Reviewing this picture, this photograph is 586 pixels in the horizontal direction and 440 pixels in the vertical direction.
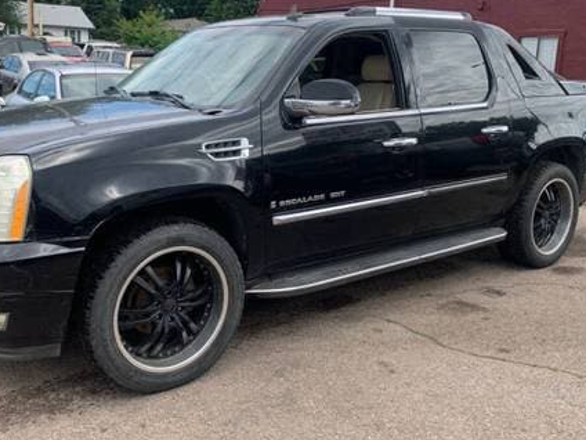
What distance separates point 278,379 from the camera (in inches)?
143

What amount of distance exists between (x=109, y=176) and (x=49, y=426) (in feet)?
3.92

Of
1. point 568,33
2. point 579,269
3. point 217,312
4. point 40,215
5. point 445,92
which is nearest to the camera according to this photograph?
point 40,215

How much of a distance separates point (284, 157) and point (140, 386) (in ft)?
4.66

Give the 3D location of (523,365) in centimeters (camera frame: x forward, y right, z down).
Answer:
(388, 129, 81)

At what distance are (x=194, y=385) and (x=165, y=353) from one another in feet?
0.74

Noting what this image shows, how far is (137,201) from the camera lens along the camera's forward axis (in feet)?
10.6

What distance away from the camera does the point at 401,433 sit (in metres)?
3.16

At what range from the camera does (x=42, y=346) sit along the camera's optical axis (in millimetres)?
3183

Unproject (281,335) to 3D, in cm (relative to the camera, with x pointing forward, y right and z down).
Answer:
(422, -7, 71)

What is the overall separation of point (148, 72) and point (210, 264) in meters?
1.79

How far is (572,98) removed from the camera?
551cm

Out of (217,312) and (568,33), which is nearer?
(217,312)

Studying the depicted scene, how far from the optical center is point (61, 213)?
3.04 meters

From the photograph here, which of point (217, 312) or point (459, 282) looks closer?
point (217, 312)

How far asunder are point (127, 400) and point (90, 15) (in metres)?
78.4

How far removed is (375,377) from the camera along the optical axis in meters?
3.70

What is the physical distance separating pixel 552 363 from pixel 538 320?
0.68 m

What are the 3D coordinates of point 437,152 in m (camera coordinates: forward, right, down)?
(4.50, 0.95, -0.44)

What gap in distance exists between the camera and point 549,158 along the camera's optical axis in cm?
549

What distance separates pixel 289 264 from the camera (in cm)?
398

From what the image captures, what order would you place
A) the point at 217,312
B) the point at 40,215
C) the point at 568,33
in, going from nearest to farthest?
1. the point at 40,215
2. the point at 217,312
3. the point at 568,33

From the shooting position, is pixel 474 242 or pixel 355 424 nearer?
pixel 355 424
